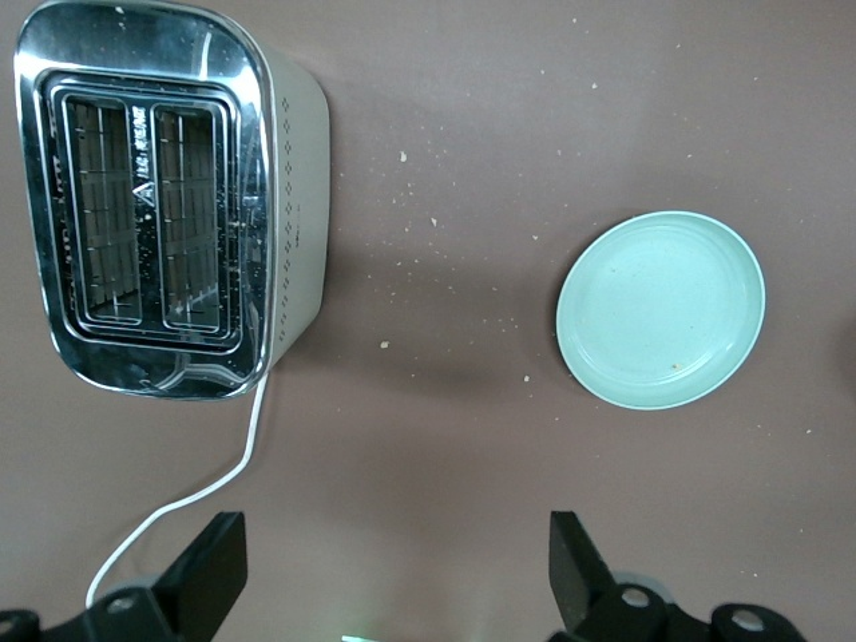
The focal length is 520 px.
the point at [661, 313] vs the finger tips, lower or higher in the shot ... higher
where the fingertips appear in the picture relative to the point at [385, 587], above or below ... above
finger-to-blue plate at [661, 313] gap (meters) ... 0.428
